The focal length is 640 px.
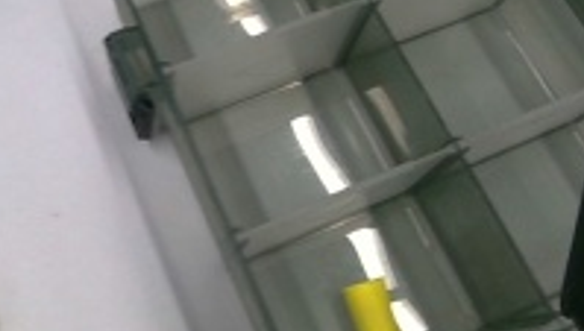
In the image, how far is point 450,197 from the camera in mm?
186

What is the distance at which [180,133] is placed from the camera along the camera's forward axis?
0.165m

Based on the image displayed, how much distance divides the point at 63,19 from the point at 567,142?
0.573 feet

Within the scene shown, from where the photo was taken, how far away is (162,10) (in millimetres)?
217

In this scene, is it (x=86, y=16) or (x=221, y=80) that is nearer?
(x=221, y=80)

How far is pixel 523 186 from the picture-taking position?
8.61 inches

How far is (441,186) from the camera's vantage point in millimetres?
188

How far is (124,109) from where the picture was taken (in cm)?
20.5

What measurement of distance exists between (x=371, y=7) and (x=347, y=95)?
39mm

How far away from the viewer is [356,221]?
205mm

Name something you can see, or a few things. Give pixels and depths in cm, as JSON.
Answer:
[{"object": "open compartment box", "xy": [447, 165], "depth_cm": 18.0}]

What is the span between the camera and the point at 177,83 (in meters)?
0.174

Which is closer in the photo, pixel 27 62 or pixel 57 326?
pixel 57 326

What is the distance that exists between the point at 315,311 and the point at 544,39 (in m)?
0.126

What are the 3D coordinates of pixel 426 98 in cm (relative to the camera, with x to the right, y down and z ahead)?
(3.5, -1.8, 17.8)

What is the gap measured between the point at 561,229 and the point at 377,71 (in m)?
0.078

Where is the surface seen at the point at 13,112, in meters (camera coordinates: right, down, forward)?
(-0.092, -0.017, 0.199)

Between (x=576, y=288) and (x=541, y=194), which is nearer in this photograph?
(x=576, y=288)
